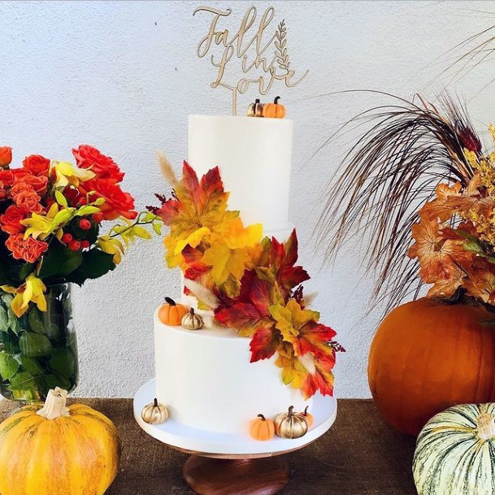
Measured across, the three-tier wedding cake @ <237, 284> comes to 8.4 inches.
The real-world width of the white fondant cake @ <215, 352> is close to 8.1 inches.
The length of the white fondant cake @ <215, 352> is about 17.1 inches.
